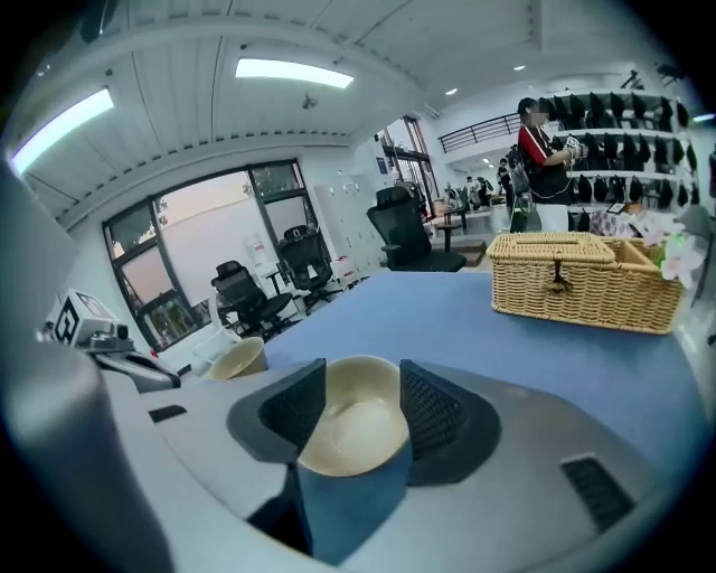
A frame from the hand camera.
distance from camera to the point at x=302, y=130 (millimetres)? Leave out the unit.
2456
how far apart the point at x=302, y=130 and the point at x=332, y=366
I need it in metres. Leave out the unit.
3.882
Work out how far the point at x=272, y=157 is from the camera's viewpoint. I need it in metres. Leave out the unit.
2.550
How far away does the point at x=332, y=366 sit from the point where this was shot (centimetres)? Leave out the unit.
18.1
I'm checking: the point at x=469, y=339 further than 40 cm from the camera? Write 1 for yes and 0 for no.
0
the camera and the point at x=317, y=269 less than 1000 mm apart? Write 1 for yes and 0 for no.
0
